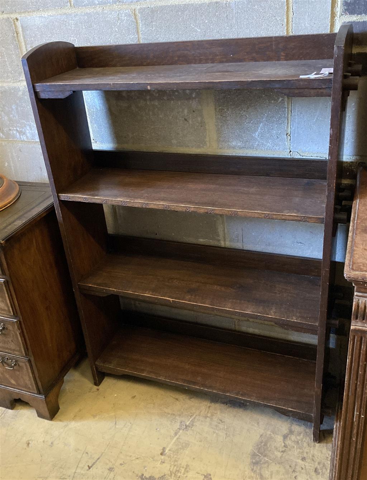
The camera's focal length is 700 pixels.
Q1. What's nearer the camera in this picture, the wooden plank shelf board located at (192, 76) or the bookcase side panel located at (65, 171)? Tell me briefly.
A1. The wooden plank shelf board is closer to the camera.

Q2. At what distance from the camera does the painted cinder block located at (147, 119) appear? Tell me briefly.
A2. It's roughly 7.7 feet from the lens.

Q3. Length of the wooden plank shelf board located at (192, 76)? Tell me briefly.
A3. It's about 2.7 feet long.

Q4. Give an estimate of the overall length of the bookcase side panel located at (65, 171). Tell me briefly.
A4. Looks like 3.6 feet.

